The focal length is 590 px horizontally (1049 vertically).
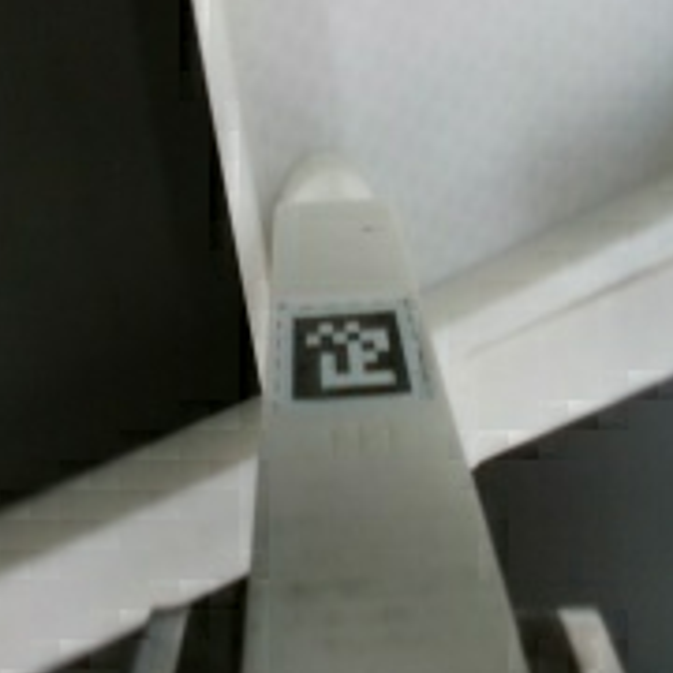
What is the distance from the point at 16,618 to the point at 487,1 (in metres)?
0.18

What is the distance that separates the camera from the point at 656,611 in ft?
0.77

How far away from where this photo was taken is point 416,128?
0.19 meters

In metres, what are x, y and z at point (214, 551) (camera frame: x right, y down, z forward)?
(-0.037, 0.037, 0.181)

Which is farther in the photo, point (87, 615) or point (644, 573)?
point (644, 573)

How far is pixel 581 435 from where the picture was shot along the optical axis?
217 millimetres

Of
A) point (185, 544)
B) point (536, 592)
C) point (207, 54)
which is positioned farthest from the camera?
point (536, 592)

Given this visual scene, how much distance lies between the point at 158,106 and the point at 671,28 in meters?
0.17

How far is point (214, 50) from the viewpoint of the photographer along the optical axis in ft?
0.51

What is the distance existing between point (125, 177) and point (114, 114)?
0.01 m

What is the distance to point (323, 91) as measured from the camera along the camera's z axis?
186 mm

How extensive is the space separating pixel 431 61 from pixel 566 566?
4.72 inches

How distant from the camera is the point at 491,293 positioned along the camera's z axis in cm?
18.2

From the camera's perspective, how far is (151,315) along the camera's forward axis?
0.640 feet

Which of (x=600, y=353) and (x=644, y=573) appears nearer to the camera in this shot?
(x=600, y=353)

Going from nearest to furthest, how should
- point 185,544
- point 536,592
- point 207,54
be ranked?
1. point 207,54
2. point 185,544
3. point 536,592

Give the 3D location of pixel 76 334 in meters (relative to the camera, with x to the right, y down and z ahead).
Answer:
(-0.085, 0.000, 0.194)

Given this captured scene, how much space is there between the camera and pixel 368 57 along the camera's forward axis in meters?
0.19

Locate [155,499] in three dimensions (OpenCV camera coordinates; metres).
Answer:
(-0.055, 0.028, 0.179)

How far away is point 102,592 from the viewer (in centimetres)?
17.9

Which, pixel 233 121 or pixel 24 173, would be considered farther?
pixel 24 173

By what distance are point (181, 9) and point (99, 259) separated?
0.05m

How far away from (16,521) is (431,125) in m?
0.15
